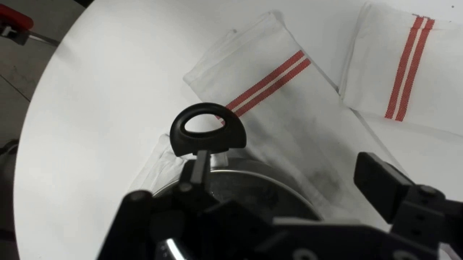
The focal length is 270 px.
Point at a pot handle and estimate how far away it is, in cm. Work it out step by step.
Pixel: (224, 138)
Opposite edges: (170, 131), (242, 125)
Size in pixels = √((242 − 170)² + (131 − 125)²) = 72 px
True size ≈ 7.7 cm
Depth = focal length × true size ÷ size in pixels = 270 × 7.7 ÷ 72 = 28.9 cm
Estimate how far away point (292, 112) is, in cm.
37.8
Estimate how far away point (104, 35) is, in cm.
39.6
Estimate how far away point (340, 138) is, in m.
0.376
